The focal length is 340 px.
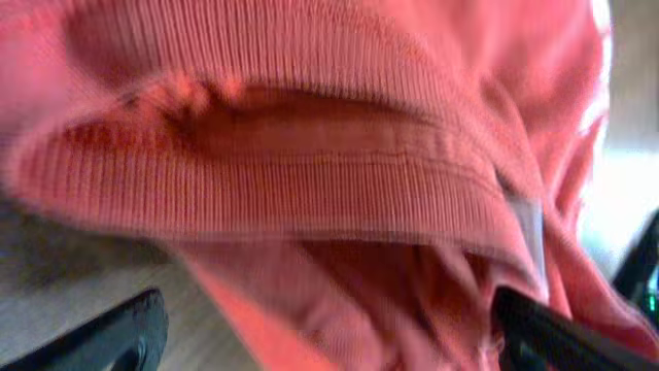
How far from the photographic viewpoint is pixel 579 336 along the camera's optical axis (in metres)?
0.064

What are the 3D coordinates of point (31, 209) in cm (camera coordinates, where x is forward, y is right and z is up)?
(8.8, -8.0, -0.6)

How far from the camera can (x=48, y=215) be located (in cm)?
9.1

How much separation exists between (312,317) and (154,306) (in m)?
0.057

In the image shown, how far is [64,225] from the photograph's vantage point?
0.093 meters

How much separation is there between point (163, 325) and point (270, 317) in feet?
0.136

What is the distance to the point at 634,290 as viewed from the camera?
1.322ft

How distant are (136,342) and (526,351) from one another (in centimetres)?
9.6

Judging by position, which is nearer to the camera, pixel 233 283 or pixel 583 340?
pixel 583 340

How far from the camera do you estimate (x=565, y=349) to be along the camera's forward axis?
6.6 cm

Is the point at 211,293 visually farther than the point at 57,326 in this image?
Yes

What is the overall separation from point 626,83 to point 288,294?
417mm

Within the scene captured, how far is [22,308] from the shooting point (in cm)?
9.0

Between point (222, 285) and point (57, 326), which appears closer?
point (57, 326)

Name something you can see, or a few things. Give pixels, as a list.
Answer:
- red ribbed cotton shirt [310,175]

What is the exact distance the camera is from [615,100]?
33.0 centimetres

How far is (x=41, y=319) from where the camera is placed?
0.093 metres

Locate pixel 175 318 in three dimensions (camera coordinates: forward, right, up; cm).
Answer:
(11.4, -5.3, -4.6)
